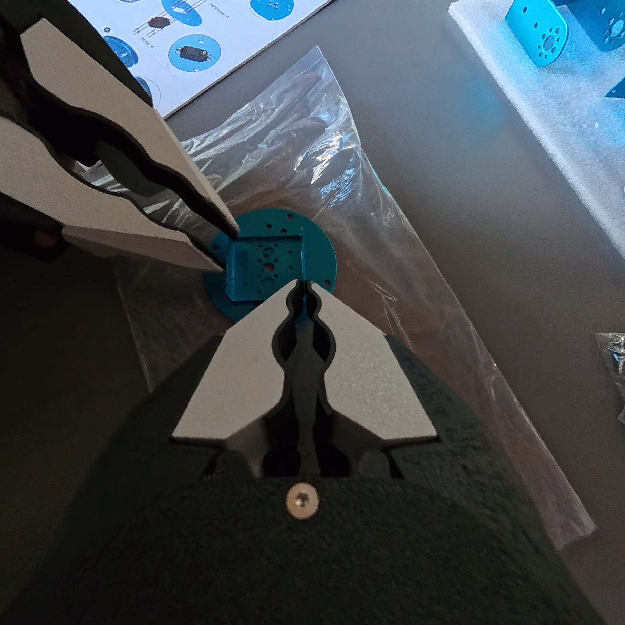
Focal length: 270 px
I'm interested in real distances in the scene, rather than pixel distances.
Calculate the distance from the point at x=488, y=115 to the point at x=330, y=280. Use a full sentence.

distance from the point at x=488, y=115 to the point at x=330, y=280 is roughly 17.6 cm

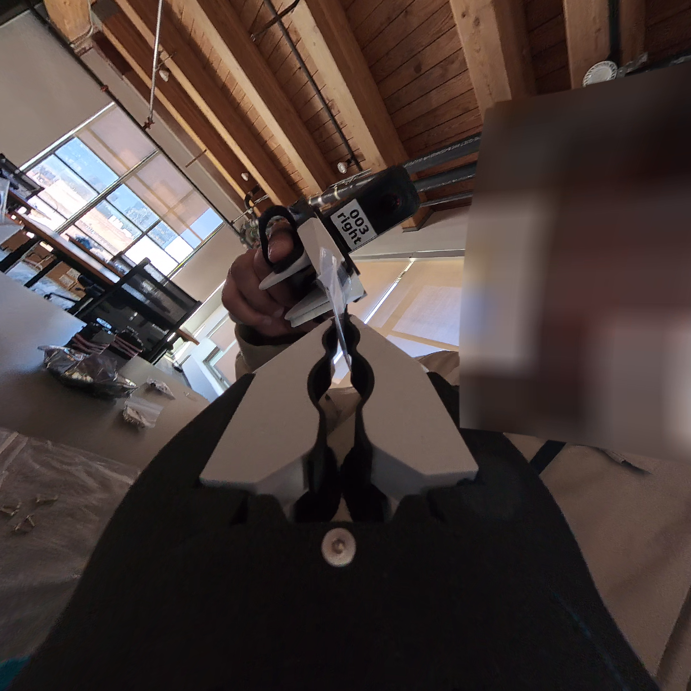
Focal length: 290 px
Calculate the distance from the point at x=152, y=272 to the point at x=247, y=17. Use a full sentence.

distance from the point at x=152, y=272 to the point at x=247, y=17 is roughly 293.9 cm

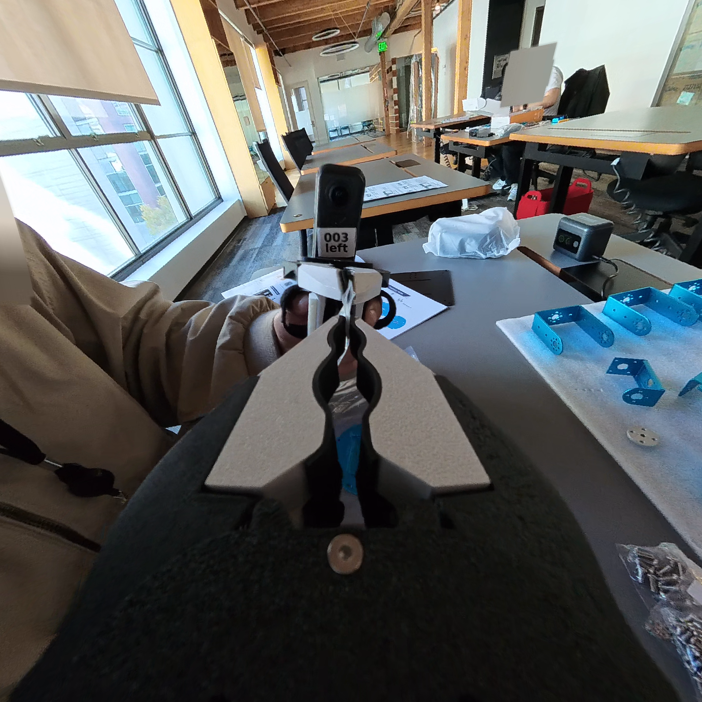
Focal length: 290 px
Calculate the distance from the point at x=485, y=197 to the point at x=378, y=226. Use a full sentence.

distance from the point at x=485, y=197 to the point at x=378, y=226 is roughly 313.0 cm

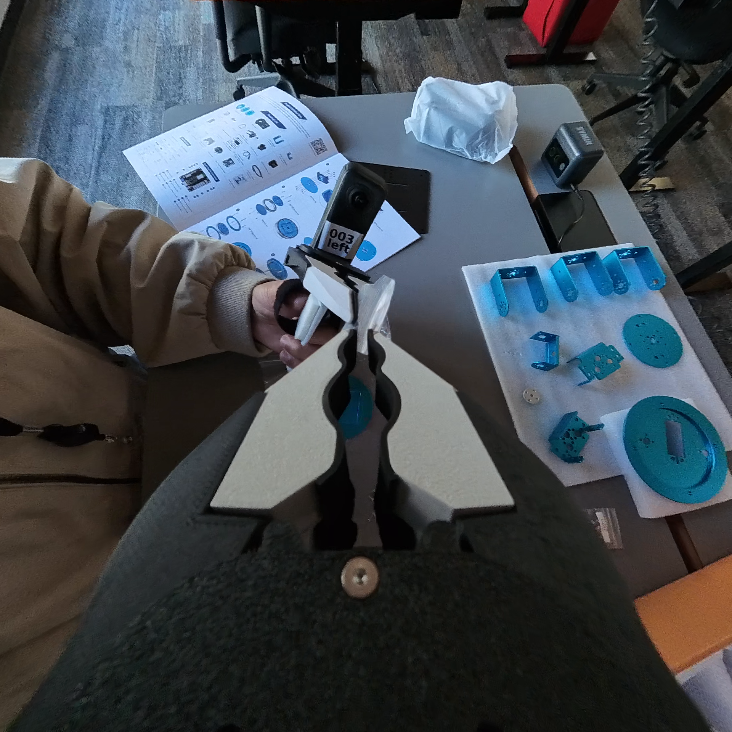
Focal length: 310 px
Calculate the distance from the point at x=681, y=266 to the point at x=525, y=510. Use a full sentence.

distance from the point at x=681, y=266 to the point at x=525, y=510 is roughly 204.7 cm

